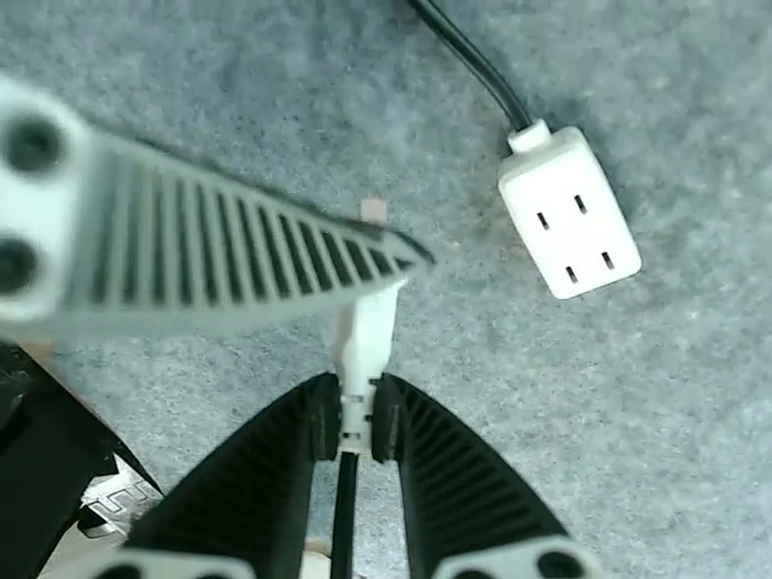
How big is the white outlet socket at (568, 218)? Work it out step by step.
Physical size ≈ 5.5 cm
Edges: (528, 129), (598, 286)
Apparent size = √((598 − 528)² + (286 − 129)²) = 172 px
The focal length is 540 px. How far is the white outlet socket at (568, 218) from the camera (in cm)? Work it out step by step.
Distance from the camera = focal length × physical size ÷ apparent size = 540 × 5.5 ÷ 172 = 17.3 cm
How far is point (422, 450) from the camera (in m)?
0.104
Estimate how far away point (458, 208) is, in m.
0.188
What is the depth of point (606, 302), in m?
0.203
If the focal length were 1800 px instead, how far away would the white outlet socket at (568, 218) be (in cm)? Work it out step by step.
Distance from the camera = focal length × physical size ÷ apparent size = 1800 × 5.5 ÷ 172 = 57.6 cm
